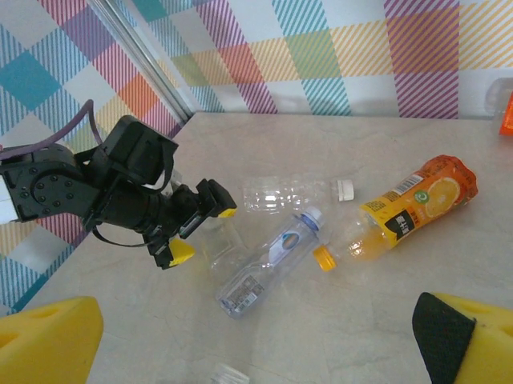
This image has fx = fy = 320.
Q: What's the distance from the claw tips to the slim blue-labelled bottle located at column 268, row 264?
A: I estimate 0.359 metres.
Q: How much space is there between your fingertips and the orange juice bottle located at column 409, row 204?
A: 0.320 metres in a straight line.
Q: What's the lateral misalignment of the ribbed unlabelled bottle located at column 292, row 194 relative to the jaws?
A: About 0.055 metres right.
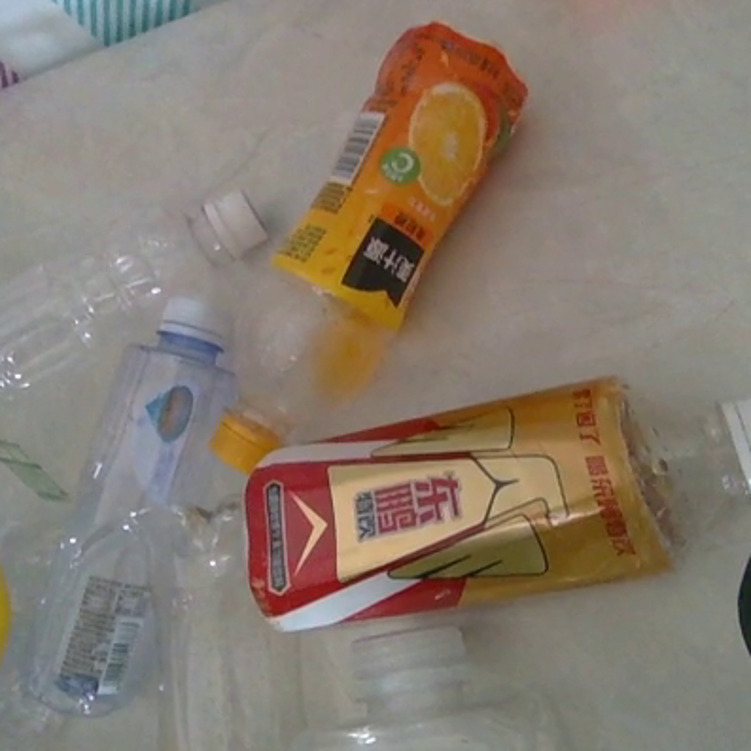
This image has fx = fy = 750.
Q: What's the distance from the claw tips to the orange juice bottle located at column 409, row 174?
A: I estimate 0.226 metres.
Q: How much space is there between your fingertips and the blue cap located at column 195, row 316?
A: 0.274 metres in a straight line.
Q: What's the lateral misalignment of the crushed red-and-gold bottle located at column 466, row 506 relative to the jaws?
A: About 0.030 metres right.
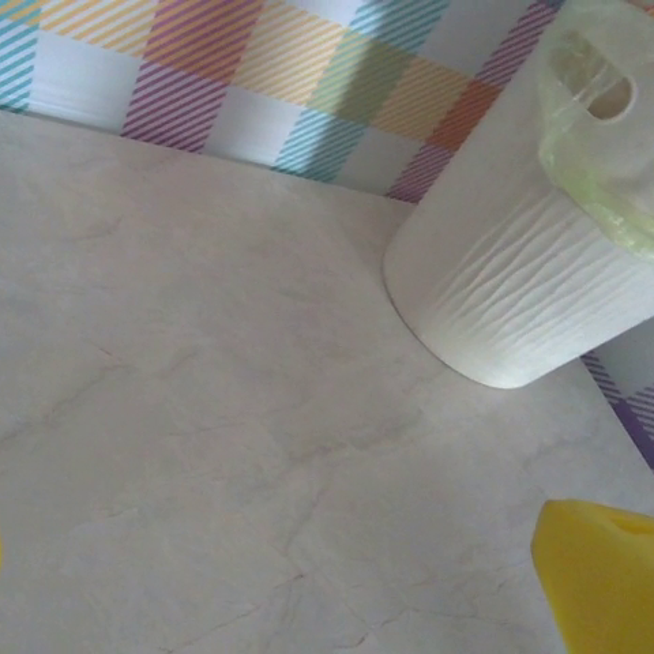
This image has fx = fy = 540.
Q: What's the distance from the claw tips to the bin located at column 514, row 286?
A: I estimate 0.420 metres.
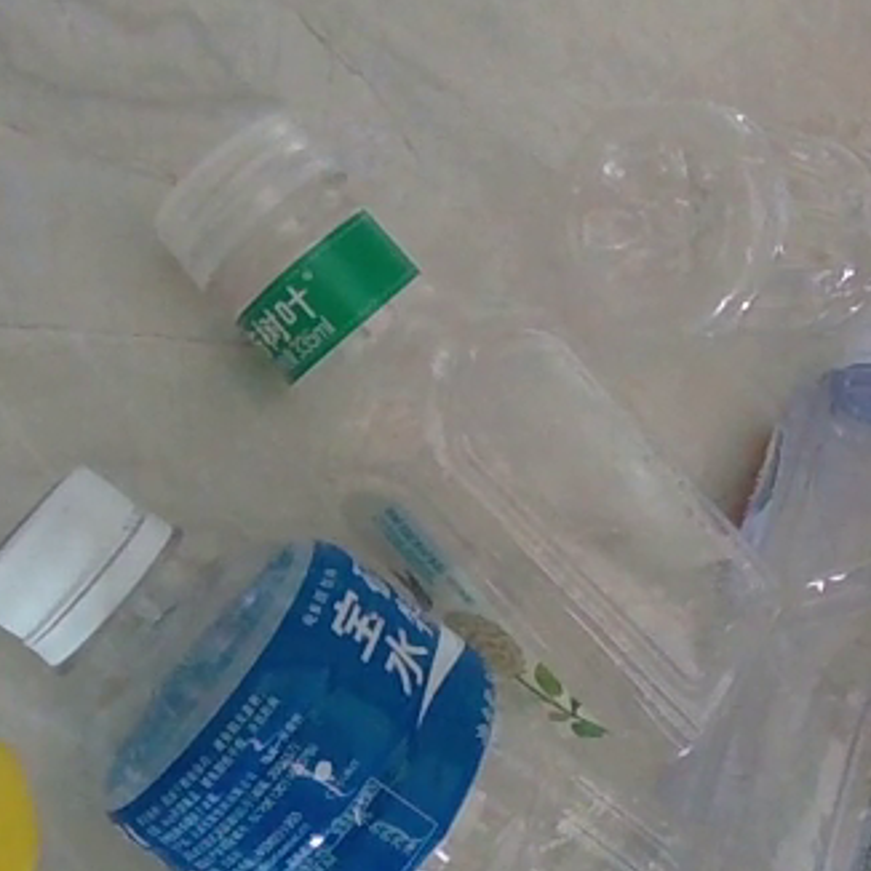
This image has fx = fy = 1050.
Q: What's the distance from the claw tips to the green-labelled bottle located at column 308, row 289?
A: I estimate 0.145 metres.
